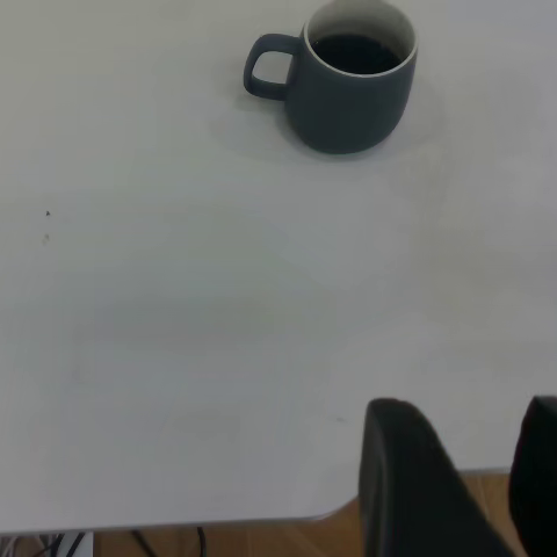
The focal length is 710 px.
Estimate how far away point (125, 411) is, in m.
0.493
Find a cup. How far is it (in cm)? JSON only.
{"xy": [351, 87], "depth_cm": 50.3}
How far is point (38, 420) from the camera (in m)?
0.492
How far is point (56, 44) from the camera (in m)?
0.642
